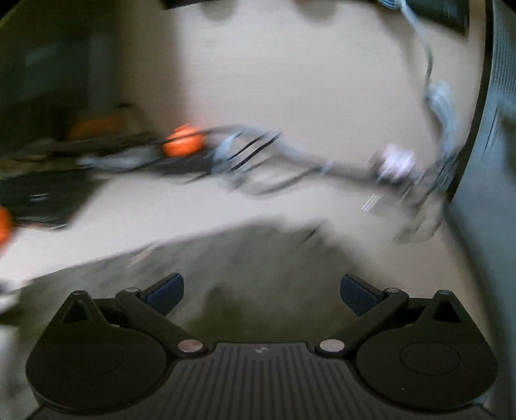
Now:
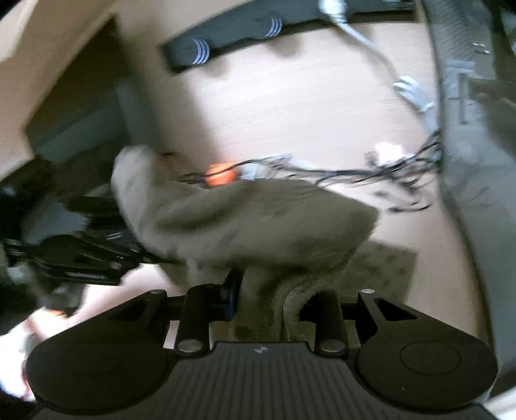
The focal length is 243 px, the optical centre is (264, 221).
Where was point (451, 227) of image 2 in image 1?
[455, 257]
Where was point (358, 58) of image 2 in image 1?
[394, 48]
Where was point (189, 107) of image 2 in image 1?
[170, 51]
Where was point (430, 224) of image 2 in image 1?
[435, 251]
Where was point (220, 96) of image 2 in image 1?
[213, 45]
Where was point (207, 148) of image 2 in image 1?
[176, 106]
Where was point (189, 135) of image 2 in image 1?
[159, 87]
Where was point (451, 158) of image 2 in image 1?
[471, 184]
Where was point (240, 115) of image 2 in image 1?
[230, 74]
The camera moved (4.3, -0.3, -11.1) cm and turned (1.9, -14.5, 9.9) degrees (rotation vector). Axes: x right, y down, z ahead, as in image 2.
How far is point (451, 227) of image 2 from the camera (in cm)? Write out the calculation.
Same point in image 1: (455, 257)
Lens distortion: too large to triangulate
Depth ≈ 29.6 cm
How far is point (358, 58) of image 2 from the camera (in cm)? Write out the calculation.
Same point in image 1: (394, 48)
Lens distortion: too large to triangulate
Depth ≈ 31.8 cm
